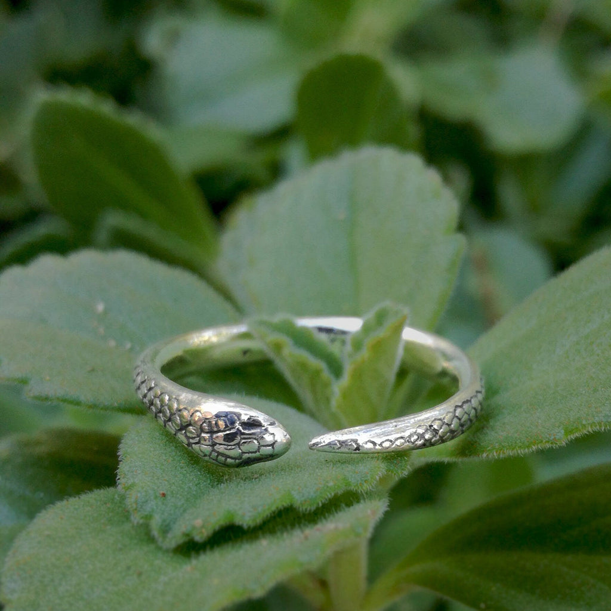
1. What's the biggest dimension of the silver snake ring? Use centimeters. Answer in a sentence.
Lengthwise, the silver snake ring comes in at around 2 cm.
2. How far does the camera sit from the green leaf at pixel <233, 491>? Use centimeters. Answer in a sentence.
The distance between the lens and the green leaf at pixel <233, 491> is 6 cm.
